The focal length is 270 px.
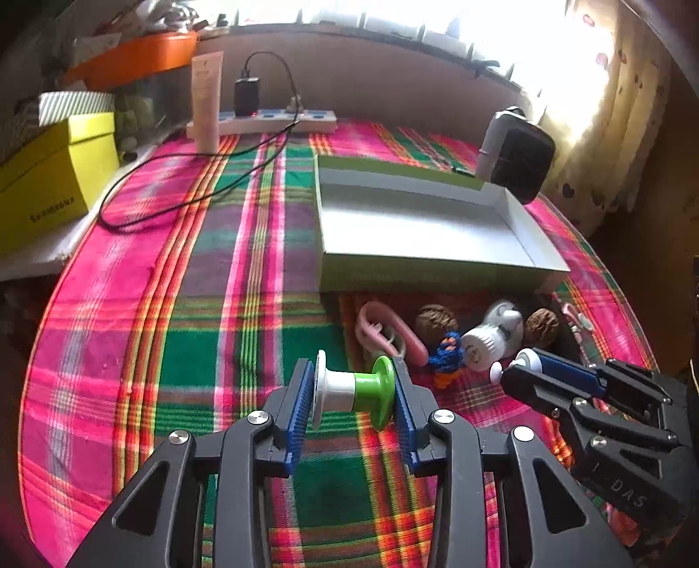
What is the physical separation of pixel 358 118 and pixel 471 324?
0.561m

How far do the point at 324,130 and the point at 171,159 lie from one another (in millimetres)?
243

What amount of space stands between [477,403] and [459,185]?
0.243 m

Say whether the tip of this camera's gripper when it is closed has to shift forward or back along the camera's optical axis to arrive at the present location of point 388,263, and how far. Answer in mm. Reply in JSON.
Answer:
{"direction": "forward", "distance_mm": 34}

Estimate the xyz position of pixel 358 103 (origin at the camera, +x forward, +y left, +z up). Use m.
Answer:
(0.501, -0.020, 0.443)

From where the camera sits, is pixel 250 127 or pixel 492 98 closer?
pixel 250 127

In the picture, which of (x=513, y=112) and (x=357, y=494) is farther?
(x=513, y=112)

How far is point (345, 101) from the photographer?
0.494 metres

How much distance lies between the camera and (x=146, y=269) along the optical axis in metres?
0.165

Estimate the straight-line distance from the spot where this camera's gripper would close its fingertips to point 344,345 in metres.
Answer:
0.028

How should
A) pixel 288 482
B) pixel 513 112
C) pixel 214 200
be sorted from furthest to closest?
pixel 513 112 > pixel 214 200 > pixel 288 482

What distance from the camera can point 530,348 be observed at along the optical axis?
0.171m

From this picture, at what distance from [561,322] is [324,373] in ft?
0.637

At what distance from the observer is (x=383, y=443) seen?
0.125 meters

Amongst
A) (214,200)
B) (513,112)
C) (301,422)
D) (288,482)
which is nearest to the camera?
(301,422)

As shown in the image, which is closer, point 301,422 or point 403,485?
point 301,422

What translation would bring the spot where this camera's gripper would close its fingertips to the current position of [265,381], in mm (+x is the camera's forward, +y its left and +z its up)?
(5, 45, -11)

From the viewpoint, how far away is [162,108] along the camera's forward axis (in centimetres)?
33.3

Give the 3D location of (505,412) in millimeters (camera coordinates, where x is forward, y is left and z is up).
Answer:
(143, -102, -75)

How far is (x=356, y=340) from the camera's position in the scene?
161 mm

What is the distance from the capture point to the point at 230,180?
0.252m

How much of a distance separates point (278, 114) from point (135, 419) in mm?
457

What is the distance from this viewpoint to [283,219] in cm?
22.0

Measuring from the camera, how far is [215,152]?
292mm

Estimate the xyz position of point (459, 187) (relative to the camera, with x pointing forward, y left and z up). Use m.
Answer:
(0.281, -0.129, 0.129)

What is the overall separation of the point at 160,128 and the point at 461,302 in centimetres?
58.1

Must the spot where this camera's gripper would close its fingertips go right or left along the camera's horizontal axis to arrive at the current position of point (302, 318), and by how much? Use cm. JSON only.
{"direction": "left", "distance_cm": 2.9}
